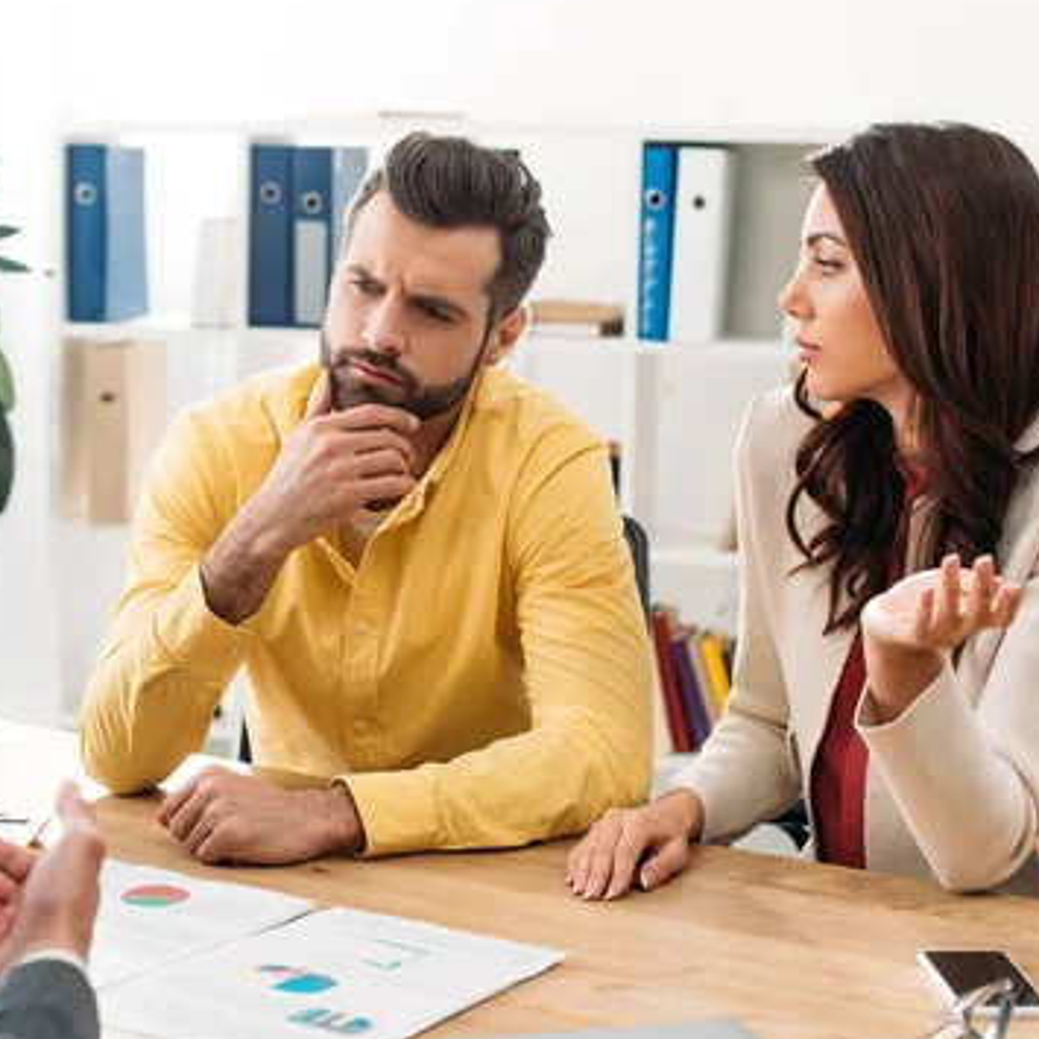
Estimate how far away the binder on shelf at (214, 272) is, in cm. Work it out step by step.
Opposite edges: (218, 217), (217, 327)
Real size ≈ 20.1 cm
Size in the image = √((218 - 217)² + (327 - 217)²) = 110 px
Focal length ≈ 2060 px
Depth = focal length · real size / size in the image = 2060 · 20.1 / 110 = 376.4 cm
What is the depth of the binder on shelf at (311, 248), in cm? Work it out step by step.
Opposite edges: (313, 147), (311, 326)
Real size ≈ 32.1 cm
Size in the image = √((313 - 311)² + (326 - 147)²) = 179 px
Depth = focal length · real size / size in the image = 2060 · 32.1 / 179 = 369.4 cm
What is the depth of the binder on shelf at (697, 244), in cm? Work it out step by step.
Opposite edges: (705, 146), (695, 343)
Real size ≈ 33.8 cm
Size in the image = √((705 - 695)² + (343 - 146)²) = 197 px
Depth = focal length · real size / size in the image = 2060 · 33.8 / 197 = 353.4 cm
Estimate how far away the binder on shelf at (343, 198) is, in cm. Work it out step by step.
Opposite edges: (341, 146), (331, 270)
Real size ≈ 21.9 cm
Size in the image = √((341 - 331)² + (270 - 146)²) = 124 px
Depth = focal length · real size / size in the image = 2060 · 21.9 / 124 = 363.8 cm
